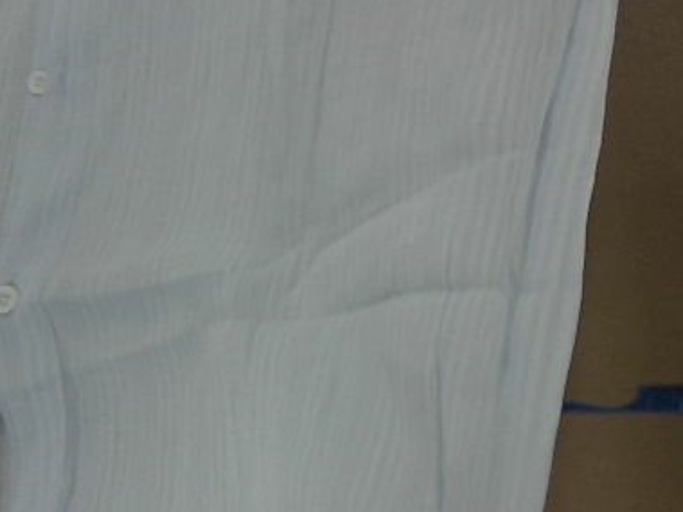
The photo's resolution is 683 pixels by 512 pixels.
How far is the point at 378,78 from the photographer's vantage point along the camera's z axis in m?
0.33

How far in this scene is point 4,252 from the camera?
0.36 m

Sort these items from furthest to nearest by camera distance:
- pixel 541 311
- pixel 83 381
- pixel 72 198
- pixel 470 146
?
1. pixel 72 198
2. pixel 83 381
3. pixel 470 146
4. pixel 541 311

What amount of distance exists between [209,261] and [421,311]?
87 millimetres

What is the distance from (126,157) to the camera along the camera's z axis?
35.7 centimetres

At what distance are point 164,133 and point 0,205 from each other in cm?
7.8

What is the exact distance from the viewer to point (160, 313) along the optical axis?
1.060 feet

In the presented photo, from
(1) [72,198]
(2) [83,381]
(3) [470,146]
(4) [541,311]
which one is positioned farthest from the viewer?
(1) [72,198]

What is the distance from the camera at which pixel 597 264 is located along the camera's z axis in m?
0.31

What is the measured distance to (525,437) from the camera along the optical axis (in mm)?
254

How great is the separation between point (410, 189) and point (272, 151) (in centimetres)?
6.3

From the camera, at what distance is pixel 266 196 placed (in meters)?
0.33

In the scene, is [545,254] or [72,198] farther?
[72,198]

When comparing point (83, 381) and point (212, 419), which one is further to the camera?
point (83, 381)

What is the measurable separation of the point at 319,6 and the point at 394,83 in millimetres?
54

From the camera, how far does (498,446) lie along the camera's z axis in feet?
0.84

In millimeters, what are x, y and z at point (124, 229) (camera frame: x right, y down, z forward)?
(-86, -11, 343)

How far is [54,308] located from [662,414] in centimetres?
23.3

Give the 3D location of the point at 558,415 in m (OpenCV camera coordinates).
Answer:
(0.067, 0.050, 0.255)

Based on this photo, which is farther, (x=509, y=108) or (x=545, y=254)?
(x=509, y=108)

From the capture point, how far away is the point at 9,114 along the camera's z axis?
383mm

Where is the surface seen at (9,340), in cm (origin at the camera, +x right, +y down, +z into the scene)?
(-12.7, 3.2, 33.9)
